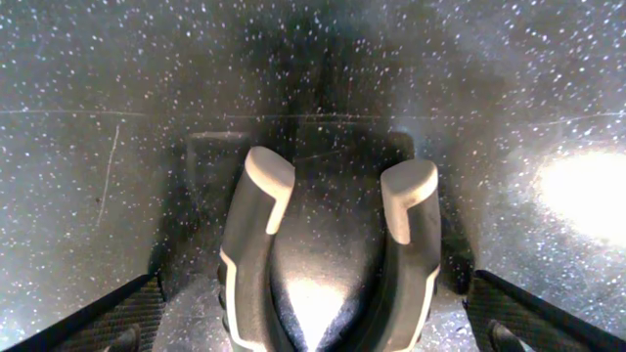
Homework: in the wrist camera image, how far above or below the gripper axis is the pliers near column 260, row 235?
Answer: Up 3.0 cm.
Lateral shift needed to align the end effector with the pliers near column 260, row 235?
Answer: Left 1.0 cm.
In this picture, how far from the camera is the pliers near column 260, row 235?
Answer: Around 7.3 cm.
